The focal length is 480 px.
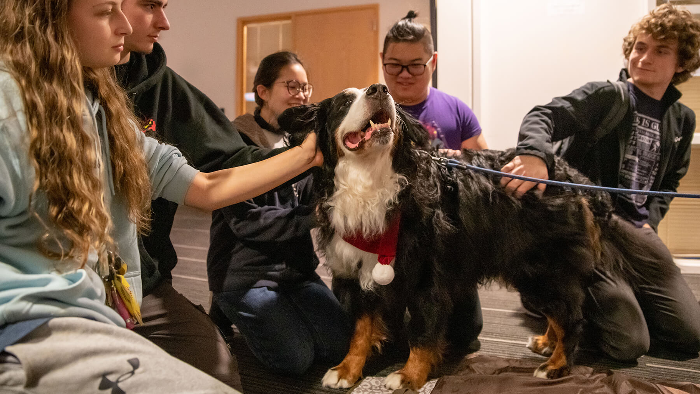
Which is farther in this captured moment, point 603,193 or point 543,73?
point 543,73

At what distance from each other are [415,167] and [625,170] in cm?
116

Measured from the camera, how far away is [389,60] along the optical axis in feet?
7.04

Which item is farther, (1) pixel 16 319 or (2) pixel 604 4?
(2) pixel 604 4

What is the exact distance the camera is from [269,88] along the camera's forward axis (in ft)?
6.89

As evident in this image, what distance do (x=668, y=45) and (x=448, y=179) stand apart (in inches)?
48.2

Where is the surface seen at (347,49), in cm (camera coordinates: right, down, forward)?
(-3, -155, 500)

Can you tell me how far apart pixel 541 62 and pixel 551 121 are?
7.14 feet

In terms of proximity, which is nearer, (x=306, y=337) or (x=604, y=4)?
(x=306, y=337)

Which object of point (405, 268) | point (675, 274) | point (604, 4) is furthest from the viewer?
point (604, 4)

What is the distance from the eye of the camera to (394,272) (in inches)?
61.8

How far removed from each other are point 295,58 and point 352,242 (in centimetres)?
98

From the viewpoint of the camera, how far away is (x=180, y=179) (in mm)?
1281

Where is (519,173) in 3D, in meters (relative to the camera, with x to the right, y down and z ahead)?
(0.60, -0.08, 1.69)

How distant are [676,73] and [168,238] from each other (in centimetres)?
225

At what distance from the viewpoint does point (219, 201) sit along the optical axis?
1320mm

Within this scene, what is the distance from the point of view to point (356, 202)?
1551 mm

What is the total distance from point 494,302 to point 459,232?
47.5 inches

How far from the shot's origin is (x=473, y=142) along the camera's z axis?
94.3 inches

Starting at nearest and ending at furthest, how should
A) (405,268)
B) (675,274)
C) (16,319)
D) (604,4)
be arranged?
(16,319), (405,268), (675,274), (604,4)

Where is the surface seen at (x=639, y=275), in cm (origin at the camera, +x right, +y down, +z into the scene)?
(123, 33, 202)

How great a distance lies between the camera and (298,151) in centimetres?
145

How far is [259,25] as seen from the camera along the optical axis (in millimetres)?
5297
